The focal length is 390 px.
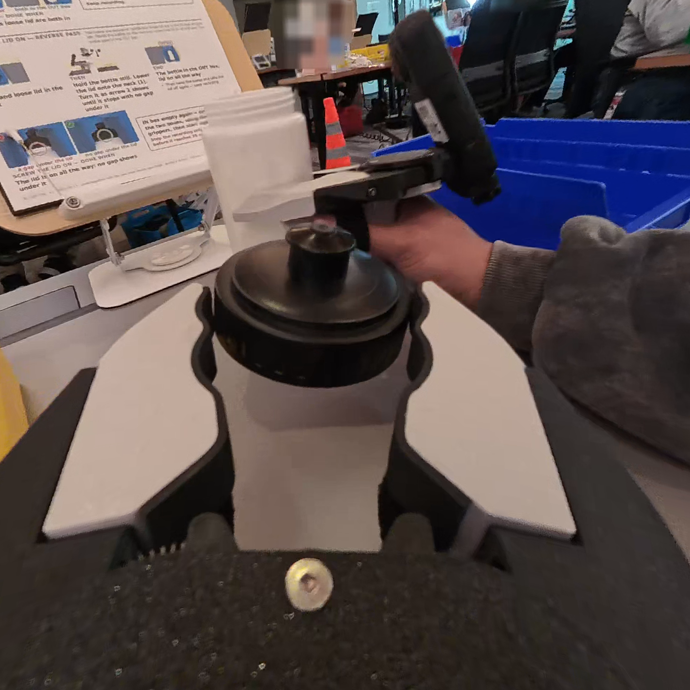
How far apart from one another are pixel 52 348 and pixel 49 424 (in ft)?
1.362

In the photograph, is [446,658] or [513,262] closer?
[446,658]

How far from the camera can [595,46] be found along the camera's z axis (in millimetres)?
1676

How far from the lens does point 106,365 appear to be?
0.282 feet

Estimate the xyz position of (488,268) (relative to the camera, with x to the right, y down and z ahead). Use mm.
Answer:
(95, -54, 270)

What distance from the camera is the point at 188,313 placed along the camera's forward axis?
0.341 feet

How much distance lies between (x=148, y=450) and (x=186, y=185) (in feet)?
1.406

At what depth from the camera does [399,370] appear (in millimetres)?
315

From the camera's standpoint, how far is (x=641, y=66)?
129.8 cm

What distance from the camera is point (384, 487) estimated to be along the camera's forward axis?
236 millimetres

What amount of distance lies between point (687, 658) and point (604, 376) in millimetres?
218

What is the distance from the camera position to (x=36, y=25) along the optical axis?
0.348 metres

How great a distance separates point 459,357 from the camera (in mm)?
95

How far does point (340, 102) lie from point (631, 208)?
5.145 meters

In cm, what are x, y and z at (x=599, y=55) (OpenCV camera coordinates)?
(109.8, -127.5, 169.5)

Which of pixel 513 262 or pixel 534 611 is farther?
pixel 513 262

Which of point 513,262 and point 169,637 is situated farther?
point 513,262

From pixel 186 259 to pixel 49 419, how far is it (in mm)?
496

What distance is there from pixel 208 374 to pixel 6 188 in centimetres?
40.3

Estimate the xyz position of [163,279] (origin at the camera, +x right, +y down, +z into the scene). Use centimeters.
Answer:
(-24.1, -8.9, 48.8)

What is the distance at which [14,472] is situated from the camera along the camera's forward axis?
64 millimetres
